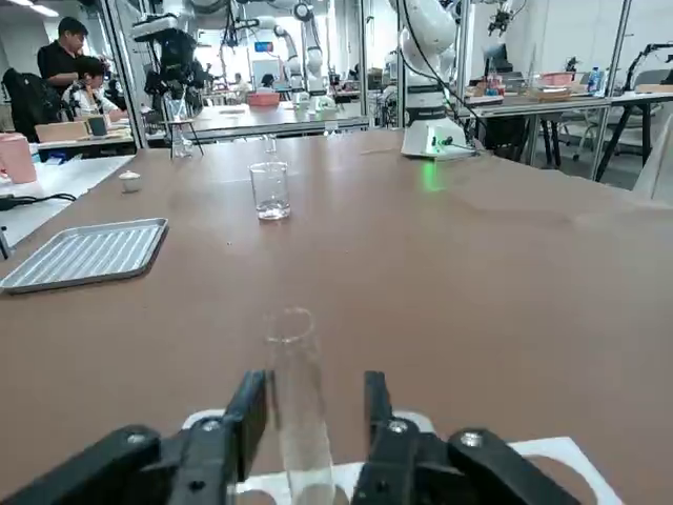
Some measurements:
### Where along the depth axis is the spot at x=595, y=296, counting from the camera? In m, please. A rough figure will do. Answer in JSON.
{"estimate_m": 0.47}

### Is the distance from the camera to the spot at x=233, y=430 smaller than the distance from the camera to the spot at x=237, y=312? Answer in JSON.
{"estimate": true}

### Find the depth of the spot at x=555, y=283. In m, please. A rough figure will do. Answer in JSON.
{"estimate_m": 0.50}

